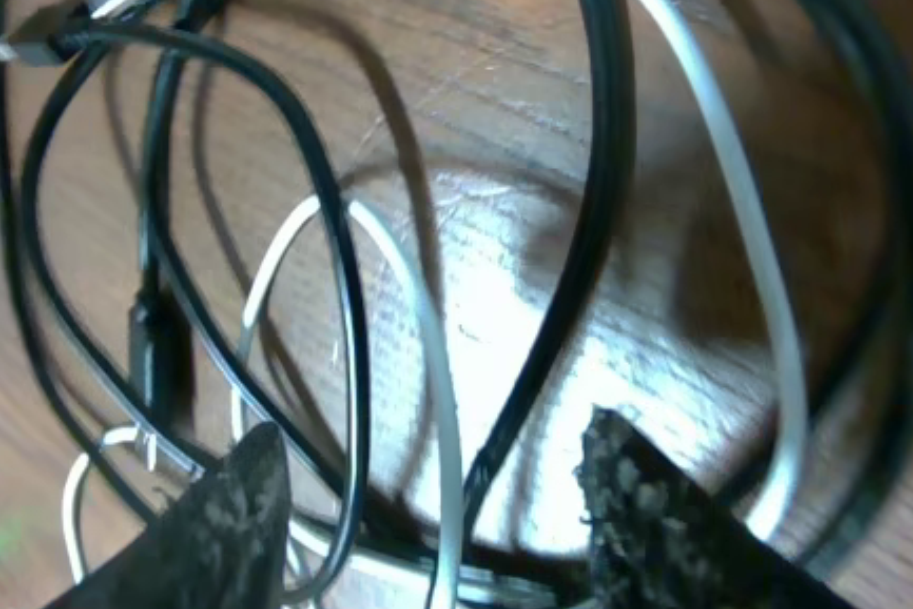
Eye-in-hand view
The wood grain at (410, 15) is located 3.0 inches from the end effector's fingertips.
